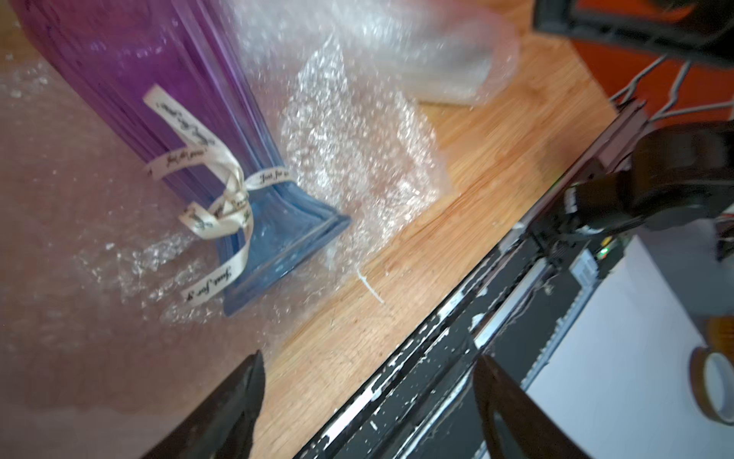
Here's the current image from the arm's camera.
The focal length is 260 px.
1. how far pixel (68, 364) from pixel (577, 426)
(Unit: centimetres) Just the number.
46.3
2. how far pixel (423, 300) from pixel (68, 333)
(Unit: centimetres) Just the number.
27.1
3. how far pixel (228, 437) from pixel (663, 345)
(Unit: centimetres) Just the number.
54.2
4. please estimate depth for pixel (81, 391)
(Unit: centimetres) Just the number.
16.9
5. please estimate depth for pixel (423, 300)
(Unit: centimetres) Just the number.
26.0
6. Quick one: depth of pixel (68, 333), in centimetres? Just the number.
17.3
